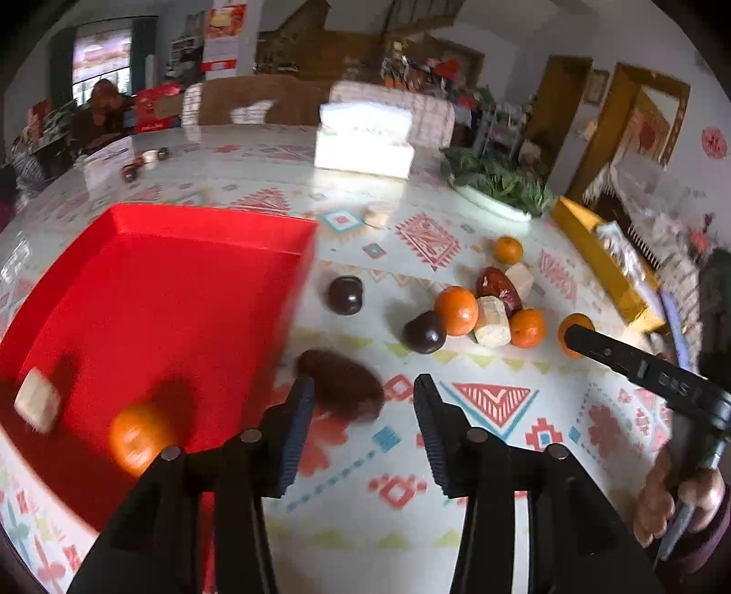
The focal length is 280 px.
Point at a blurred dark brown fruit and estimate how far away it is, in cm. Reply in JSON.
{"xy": [343, 389], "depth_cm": 13.7}
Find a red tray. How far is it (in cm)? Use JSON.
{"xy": [182, 283], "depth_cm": 17.6}
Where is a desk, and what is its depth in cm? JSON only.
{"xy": [499, 449], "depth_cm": 6.8}
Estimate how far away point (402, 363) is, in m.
0.17
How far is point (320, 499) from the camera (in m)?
0.11
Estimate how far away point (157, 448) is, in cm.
8.4
